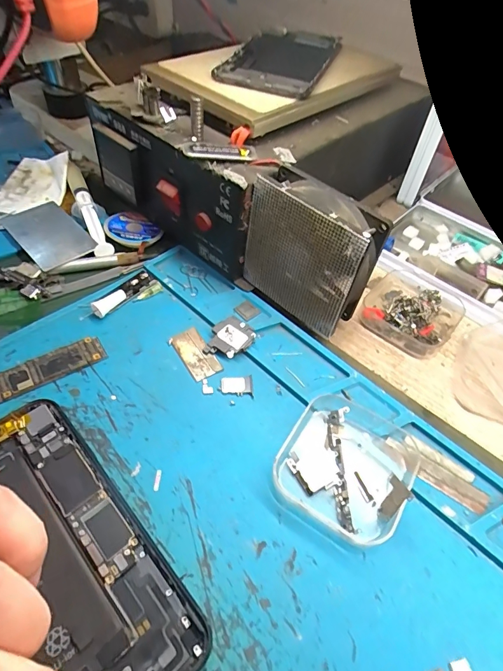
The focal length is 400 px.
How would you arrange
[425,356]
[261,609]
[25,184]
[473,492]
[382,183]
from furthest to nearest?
[382,183], [25,184], [425,356], [473,492], [261,609]

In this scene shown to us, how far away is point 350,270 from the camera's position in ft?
0.72

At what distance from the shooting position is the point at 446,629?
0.17 meters

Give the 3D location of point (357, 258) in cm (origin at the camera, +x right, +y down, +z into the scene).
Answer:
(5.6, -4.1, 21.1)

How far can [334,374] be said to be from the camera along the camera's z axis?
9.85 inches

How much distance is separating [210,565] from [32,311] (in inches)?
7.72

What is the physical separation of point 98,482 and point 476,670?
0.596 ft

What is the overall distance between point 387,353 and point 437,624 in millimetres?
151

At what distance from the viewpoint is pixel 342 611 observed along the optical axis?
173 mm

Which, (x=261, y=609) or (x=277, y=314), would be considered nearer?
(x=261, y=609)

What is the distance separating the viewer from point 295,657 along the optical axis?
6.37 inches

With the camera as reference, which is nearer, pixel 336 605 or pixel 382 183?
pixel 336 605

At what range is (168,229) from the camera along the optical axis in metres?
0.31

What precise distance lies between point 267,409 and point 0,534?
0.14 metres

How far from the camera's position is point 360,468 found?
20.9 cm

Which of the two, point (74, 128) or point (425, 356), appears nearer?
point (425, 356)

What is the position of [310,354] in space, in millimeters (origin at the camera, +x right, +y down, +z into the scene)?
(38, 13, 260)

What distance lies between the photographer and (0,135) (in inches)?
16.13

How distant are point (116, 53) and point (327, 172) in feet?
1.27

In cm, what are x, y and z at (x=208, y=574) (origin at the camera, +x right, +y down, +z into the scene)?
(-1.9, 10.7, 17.8)

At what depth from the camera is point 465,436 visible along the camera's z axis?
0.24 metres

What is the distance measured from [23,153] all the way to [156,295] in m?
0.22

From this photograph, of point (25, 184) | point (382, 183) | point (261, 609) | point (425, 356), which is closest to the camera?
point (261, 609)
